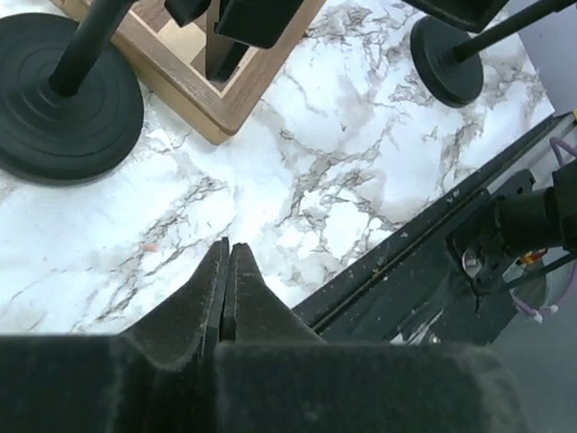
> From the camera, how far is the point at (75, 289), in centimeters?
28.8 centimeters
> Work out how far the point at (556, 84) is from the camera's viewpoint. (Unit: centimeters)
74.6 centimeters
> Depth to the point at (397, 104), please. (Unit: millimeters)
508 millimeters
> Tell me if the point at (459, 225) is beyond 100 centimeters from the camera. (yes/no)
No
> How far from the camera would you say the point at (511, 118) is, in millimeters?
641 millimeters
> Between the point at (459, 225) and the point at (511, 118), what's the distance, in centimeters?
21.2 centimeters
